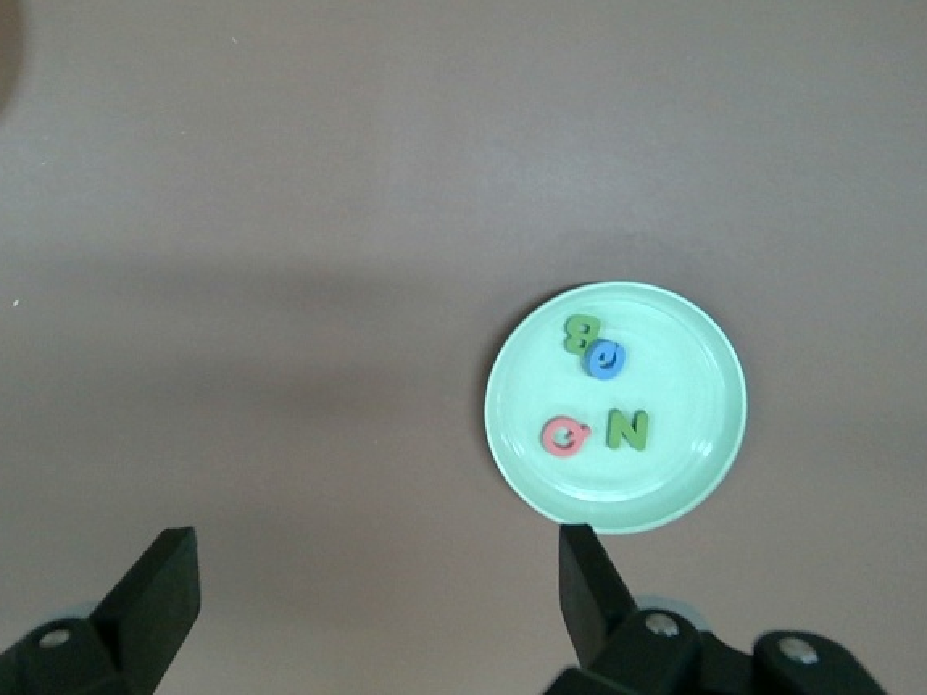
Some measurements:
the round pale green plate at (682, 376) how wide 20 cm
